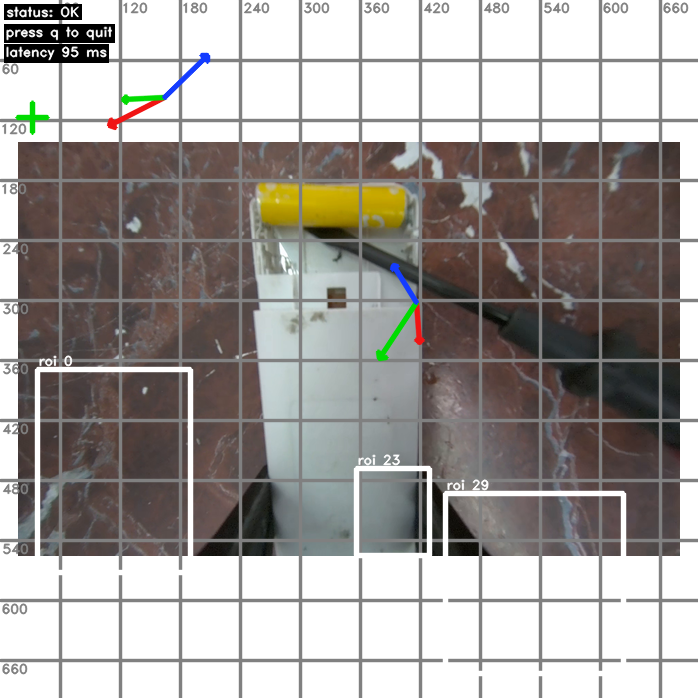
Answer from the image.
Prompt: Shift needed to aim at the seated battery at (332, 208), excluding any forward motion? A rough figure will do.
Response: It needs 3 mm left and 91 mm up.

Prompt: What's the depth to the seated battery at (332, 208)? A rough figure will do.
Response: The seated battery at (332, 208) sits about 65 mm away.

